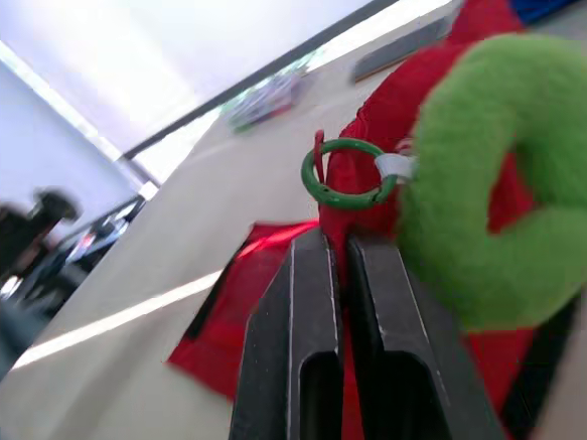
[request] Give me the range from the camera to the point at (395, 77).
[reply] Its depth is about 4.5 in.
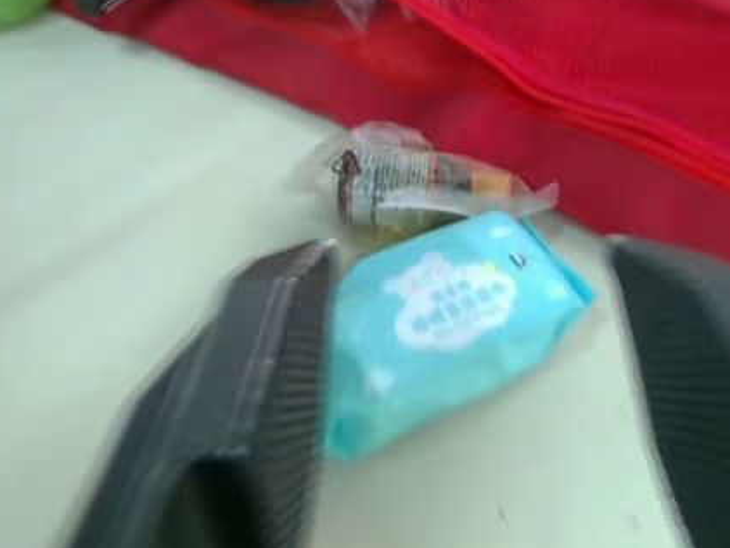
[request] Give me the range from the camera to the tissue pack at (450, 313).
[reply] Its depth is about 8.0 in.
